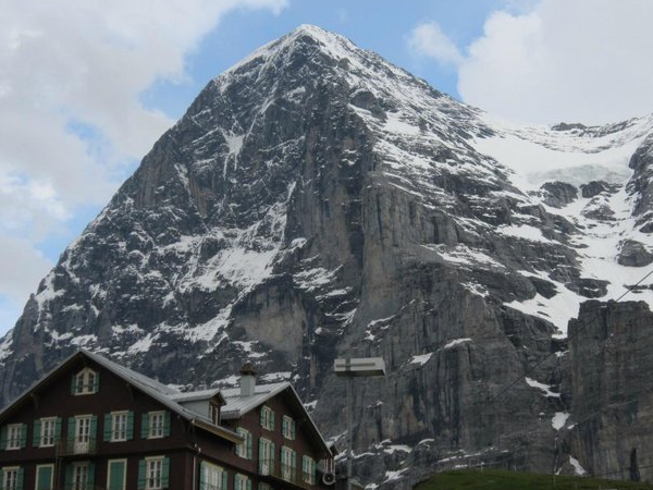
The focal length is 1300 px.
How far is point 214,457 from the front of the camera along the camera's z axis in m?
75.3

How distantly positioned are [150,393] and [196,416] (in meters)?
2.91

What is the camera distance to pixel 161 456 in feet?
242

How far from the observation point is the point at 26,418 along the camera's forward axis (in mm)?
79608

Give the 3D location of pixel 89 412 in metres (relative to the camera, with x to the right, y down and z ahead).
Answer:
(-13.90, 9.81, 77.46)

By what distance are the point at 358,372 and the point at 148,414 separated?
29.8 m

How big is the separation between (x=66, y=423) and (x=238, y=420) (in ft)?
33.1

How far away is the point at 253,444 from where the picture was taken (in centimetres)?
7976

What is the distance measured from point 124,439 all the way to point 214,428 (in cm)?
535

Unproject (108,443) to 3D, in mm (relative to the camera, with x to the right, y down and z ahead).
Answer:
(-12513, 11397, 75707)

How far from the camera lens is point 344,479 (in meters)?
44.9

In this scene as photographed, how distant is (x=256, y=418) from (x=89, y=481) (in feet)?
35.4

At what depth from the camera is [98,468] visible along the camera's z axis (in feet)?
248

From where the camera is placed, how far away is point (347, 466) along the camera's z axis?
4655 centimetres

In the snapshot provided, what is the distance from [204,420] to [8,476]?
13.0m

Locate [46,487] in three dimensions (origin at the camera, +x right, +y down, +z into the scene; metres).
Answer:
(-16.22, 14.02, 76.65)

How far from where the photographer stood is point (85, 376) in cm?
7841

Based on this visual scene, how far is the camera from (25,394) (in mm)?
78415
